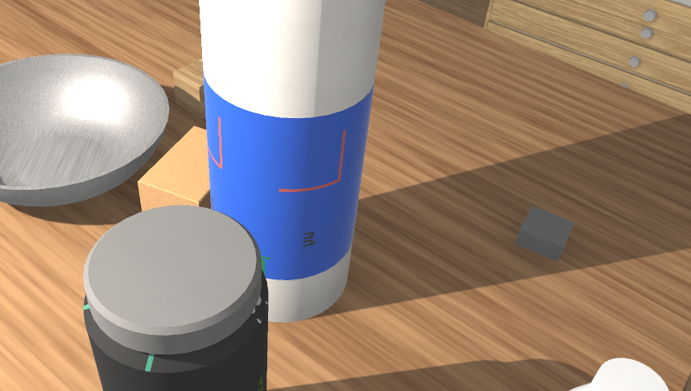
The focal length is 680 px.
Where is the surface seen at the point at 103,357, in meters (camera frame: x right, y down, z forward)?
(-0.088, 0.059, 0.247)

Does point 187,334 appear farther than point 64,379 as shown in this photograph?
No

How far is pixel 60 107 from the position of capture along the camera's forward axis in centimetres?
54.0

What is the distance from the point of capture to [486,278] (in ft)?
1.52

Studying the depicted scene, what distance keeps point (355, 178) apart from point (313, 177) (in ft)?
0.12

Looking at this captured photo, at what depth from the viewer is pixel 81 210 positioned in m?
0.48

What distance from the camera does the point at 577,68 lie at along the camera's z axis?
2.256 ft

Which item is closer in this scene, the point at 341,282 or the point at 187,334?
the point at 187,334

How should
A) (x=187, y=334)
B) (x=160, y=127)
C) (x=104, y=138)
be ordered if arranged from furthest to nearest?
1. (x=104, y=138)
2. (x=160, y=127)
3. (x=187, y=334)

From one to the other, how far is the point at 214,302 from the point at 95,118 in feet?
1.16

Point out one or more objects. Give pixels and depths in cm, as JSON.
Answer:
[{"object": "block", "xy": [544, 233], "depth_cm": 48.1}, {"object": "bowl", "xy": [74, 127], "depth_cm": 53.8}, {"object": "jar", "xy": [178, 303], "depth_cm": 23.7}]

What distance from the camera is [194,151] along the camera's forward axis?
46.0 centimetres

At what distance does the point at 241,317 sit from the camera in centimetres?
24.5

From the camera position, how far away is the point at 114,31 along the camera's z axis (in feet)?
2.17

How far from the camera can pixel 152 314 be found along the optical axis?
23.2 cm

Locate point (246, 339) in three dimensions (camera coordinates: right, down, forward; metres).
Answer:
(-0.037, 0.053, 0.251)

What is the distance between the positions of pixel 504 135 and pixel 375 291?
0.22 m

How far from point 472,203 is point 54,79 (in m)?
0.34
